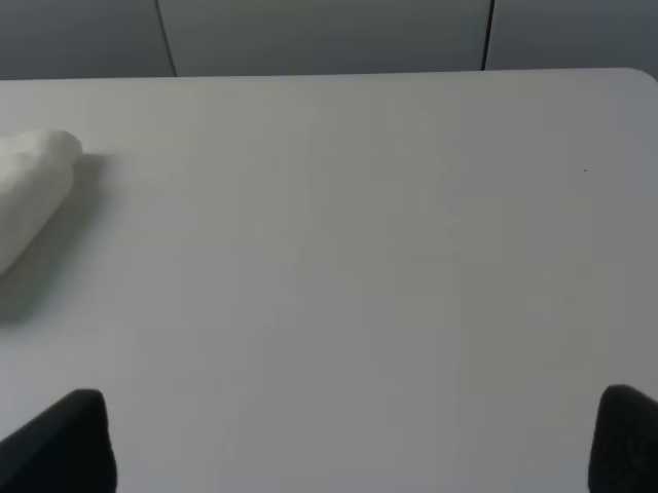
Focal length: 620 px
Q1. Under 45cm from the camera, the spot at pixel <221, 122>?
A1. No.

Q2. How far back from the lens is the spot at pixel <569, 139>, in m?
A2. 0.557m.

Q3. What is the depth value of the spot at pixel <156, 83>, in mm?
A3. 644mm.

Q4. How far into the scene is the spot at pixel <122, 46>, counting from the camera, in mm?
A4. 738mm.

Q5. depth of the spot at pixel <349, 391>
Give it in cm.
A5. 40.1cm.

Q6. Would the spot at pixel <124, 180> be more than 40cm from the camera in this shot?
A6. Yes.

